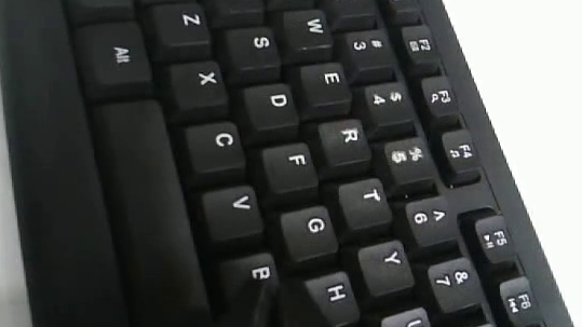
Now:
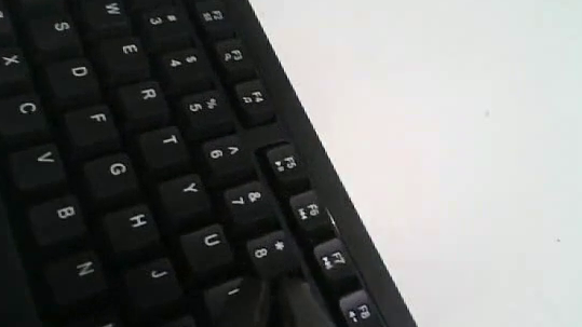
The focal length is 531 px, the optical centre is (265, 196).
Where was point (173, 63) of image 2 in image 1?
[376, 99]
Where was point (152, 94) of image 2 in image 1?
[354, 136]
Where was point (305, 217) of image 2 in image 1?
[515, 310]
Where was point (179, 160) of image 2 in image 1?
[381, 221]
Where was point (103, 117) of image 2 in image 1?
[302, 159]
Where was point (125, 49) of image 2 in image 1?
[327, 77]
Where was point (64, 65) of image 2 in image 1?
[262, 90]
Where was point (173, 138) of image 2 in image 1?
[374, 193]
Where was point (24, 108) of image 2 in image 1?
[220, 140]
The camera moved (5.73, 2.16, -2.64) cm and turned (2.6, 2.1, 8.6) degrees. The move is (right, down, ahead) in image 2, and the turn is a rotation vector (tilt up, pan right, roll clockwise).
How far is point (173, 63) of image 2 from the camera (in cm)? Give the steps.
In image 1: (376, 99)
Lens distortion: small
Without the rotation = (376, 99) rotated by (-2.6, -2.1, -8.6) degrees = (341, 110)
Shift in x = 341 - 173 = 168 px
Pixels from centre = 341 - 265 = 76 px
Depth = (focal length · move right - pixels from centre · move ahead) / shift = (531 · 5.73 - 76 · (-2.64)) / 168 = (3042.63 - (-200.64)) / 168 = 3243.27 / 168 = 19.3 cm
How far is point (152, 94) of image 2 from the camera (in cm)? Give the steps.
In image 1: (354, 136)
Lens distortion: small
Without the rotation = (354, 136) rotated by (-2.6, -2.1, -8.6) degrees = (326, 149)
Shift in x = 326 - 152 = 174 px
Pixels from centre = 326 - 265 = 61 px
Depth = (focal length · move right - pixels from centre · move ahead) / shift = (531 · 5.73 - 61 · (-2.64)) / 174 = (3042.63 - (-161.04)) / 174 = 3203.67 / 174 = 18.4 cm
